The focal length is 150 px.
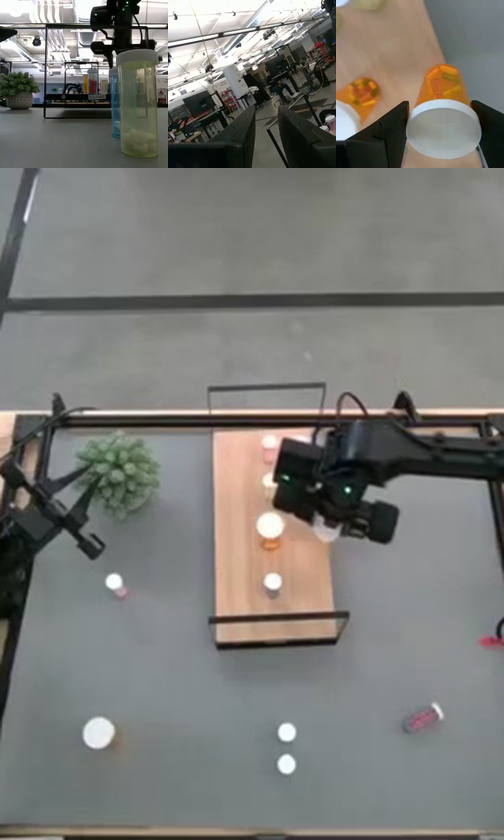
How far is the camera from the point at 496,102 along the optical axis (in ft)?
0.72

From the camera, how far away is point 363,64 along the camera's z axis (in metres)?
0.17

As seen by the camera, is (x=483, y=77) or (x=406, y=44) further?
(x=483, y=77)

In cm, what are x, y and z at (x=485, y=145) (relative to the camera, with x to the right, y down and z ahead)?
(3.7, 3.5, 8.3)

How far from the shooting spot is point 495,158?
73mm

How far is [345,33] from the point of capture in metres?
0.16

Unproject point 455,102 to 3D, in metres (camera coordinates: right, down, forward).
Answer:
(0.019, 0.010, 0.082)

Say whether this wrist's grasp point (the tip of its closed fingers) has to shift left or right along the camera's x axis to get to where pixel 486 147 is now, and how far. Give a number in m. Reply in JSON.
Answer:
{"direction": "right", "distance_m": 0.020}

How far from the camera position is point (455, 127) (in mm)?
85

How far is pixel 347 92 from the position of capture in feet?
0.57

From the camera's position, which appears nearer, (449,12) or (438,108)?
(438,108)

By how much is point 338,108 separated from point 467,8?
0.572 ft

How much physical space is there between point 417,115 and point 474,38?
150mm

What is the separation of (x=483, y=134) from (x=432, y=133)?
29 mm

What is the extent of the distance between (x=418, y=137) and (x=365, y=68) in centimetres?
11.6

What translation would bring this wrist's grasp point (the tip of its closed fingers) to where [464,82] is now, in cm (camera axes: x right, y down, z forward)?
(4.7, -2.0, 10.7)

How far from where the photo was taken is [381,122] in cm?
7.6

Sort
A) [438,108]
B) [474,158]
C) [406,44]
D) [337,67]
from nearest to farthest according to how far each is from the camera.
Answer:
1. [438,108]
2. [406,44]
3. [337,67]
4. [474,158]

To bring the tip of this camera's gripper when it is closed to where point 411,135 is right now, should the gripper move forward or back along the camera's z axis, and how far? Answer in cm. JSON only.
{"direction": "back", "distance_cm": 1.8}

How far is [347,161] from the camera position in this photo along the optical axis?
3.9 cm

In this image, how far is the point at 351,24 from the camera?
0.16 meters

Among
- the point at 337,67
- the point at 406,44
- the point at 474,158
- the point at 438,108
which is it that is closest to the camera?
the point at 438,108

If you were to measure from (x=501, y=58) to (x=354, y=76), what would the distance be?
18.6 centimetres

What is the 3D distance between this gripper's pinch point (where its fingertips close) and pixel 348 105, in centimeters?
7.9

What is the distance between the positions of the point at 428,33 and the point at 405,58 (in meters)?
0.04

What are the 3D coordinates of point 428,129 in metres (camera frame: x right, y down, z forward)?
(0.005, 0.026, 0.087)

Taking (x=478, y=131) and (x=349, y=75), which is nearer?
(x=478, y=131)
